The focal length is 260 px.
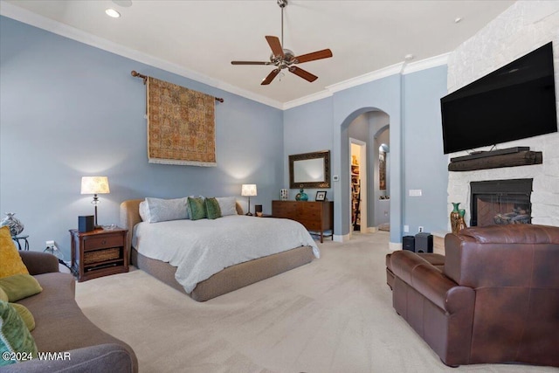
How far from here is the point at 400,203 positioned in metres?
4.64

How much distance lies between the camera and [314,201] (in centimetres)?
568

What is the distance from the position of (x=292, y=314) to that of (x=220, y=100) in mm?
4288

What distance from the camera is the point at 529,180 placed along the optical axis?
2.83 meters

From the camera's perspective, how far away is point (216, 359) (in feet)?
5.59

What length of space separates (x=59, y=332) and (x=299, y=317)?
5.48 feet

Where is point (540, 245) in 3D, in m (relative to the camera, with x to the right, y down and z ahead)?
(1.40, 0.31, 1.38)

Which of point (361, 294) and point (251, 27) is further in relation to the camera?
point (251, 27)

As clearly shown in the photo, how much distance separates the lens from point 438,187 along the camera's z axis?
14.1 ft

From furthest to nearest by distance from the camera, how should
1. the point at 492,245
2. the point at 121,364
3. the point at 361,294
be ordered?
the point at 361,294
the point at 492,245
the point at 121,364

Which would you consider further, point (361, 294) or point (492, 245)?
point (361, 294)

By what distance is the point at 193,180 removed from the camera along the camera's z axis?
482 cm

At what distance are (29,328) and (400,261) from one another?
2285 mm

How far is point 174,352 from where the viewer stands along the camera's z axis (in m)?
1.77

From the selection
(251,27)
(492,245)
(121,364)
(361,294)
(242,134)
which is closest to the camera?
(121,364)

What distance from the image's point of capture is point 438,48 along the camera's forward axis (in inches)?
158

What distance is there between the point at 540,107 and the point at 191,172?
16.0 ft

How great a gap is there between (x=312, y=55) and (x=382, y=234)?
4897 mm

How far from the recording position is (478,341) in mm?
1535

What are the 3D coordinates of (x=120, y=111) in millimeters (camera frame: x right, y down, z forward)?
(-2438, -1155, 3943)

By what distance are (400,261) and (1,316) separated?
2.24m

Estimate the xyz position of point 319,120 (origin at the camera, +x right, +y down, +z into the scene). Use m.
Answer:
(0.92, -1.54, 5.95)

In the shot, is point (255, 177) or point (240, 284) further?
point (255, 177)
